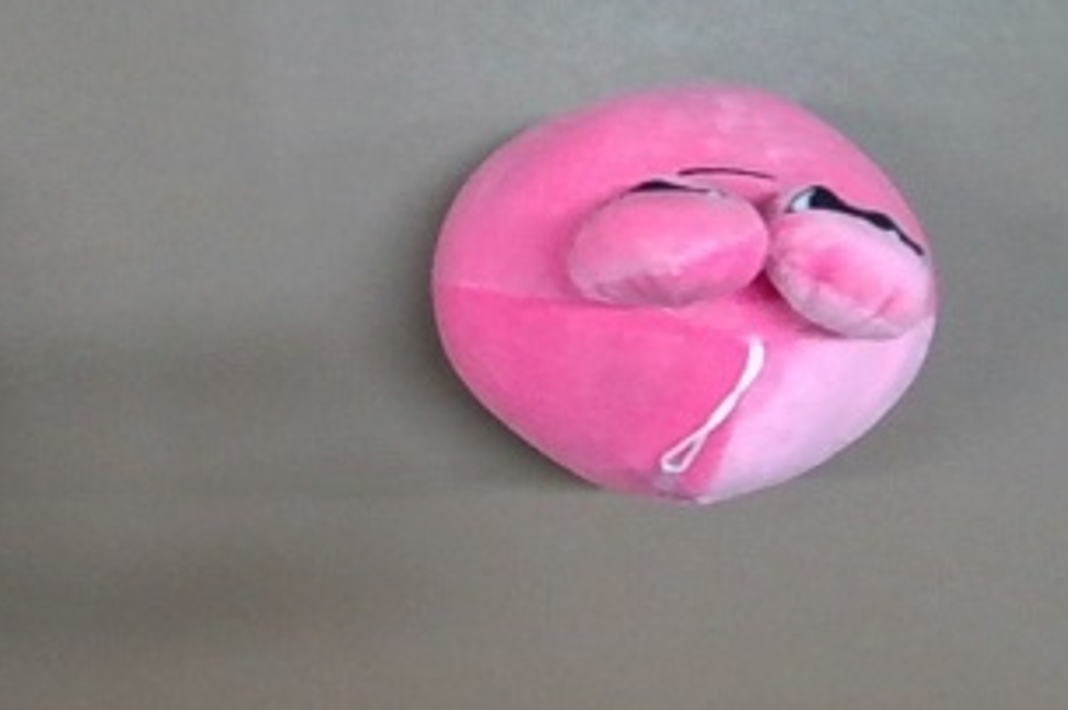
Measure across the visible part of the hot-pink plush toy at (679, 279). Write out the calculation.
Real span: about 14.6 cm
Edge pixels: (619, 97), (751, 492)
Span in pixels = sqrt((751 - 619)^2 + (492 - 97)^2) = 416 px
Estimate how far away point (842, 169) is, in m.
0.475
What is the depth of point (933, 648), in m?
0.619
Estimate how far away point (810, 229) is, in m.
0.404
